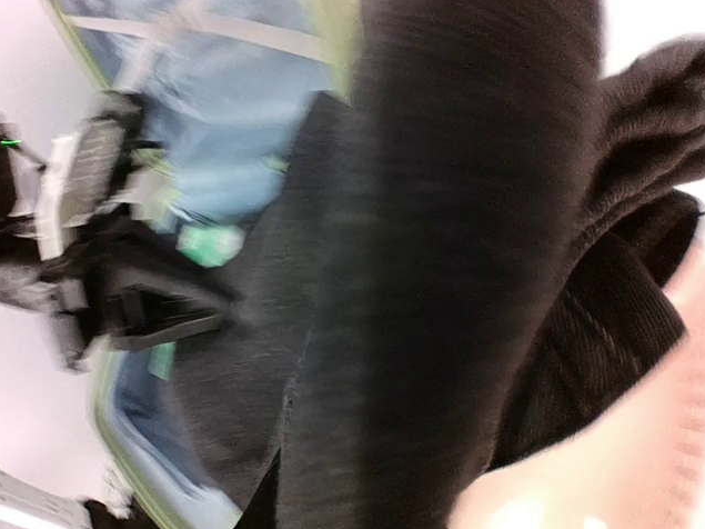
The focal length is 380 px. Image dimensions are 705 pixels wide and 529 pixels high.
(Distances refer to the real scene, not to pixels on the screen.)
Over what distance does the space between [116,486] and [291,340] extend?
2.447 feet

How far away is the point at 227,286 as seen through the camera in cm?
19.8

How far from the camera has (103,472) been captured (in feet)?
1.86

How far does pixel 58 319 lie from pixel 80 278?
2.8cm

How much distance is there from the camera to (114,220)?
0.20 metres

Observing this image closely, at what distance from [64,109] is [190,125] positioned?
0.774ft

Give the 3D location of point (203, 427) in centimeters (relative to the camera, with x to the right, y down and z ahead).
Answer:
(-7.4, 8.2, 17.0)

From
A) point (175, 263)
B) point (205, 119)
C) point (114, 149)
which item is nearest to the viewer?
point (114, 149)

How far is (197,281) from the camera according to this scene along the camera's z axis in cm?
19.0

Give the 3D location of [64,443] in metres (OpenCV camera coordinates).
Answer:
(-0.528, 0.331, 0.510)

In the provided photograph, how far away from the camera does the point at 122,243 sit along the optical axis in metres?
0.18

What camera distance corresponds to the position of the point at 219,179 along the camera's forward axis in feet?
1.59

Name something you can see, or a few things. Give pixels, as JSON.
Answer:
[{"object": "garment", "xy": [441, 243]}]

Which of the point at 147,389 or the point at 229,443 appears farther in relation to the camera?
the point at 147,389

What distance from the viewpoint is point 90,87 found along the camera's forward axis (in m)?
0.52

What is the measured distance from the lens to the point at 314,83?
0.46 meters

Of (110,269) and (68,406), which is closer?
(110,269)

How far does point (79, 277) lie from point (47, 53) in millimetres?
608
